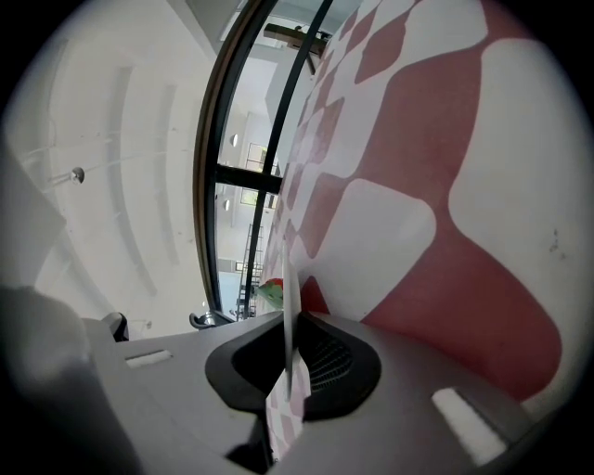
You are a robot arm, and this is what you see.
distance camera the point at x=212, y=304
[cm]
Approximately 69 centimeters.

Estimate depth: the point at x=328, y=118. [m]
Approximately 0.14 meters.

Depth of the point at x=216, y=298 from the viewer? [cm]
Approximately 68 centimeters.

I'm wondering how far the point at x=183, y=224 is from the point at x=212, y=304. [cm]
Approximately 473 centimeters.

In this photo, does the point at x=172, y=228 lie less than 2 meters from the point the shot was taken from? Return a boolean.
False

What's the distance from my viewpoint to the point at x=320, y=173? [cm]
Approximately 15 centimeters.

